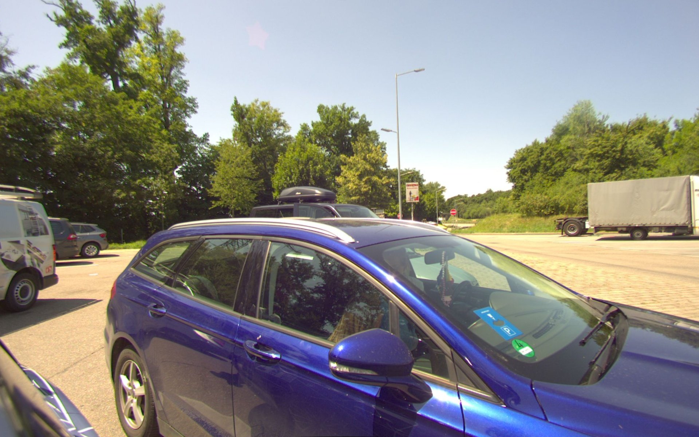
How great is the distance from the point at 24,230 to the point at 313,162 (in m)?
29.8

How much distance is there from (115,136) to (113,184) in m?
6.89

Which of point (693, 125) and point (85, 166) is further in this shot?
point (693, 125)

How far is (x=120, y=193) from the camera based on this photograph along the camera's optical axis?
24.5 meters

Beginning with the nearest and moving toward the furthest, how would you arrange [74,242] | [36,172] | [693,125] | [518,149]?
[74,242] → [36,172] → [693,125] → [518,149]

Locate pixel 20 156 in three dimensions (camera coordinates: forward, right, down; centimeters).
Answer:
(2225, -1980, -364)

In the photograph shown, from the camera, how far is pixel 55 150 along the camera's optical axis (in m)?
21.9

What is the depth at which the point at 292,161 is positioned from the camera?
35.4m

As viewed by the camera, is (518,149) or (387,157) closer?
(387,157)

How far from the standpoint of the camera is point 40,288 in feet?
22.0

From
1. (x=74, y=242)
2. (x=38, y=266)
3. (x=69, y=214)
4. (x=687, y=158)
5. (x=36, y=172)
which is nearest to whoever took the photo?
(x=38, y=266)

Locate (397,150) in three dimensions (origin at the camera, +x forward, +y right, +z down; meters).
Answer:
(27.13, 4.02, -4.87)

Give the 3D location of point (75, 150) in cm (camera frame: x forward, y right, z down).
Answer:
(2310, -1710, -412)

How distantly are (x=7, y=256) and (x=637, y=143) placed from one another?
46352mm

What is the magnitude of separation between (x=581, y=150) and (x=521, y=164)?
8481 millimetres

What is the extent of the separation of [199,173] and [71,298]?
34301 mm

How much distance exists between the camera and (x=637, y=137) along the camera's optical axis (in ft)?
117

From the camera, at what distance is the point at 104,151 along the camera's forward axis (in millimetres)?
24984

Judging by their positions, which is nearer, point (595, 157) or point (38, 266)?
point (38, 266)

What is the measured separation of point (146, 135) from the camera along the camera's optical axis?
31291mm

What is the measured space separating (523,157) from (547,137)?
5917 millimetres

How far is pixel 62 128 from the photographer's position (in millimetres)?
25175

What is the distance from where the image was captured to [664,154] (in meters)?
38.1
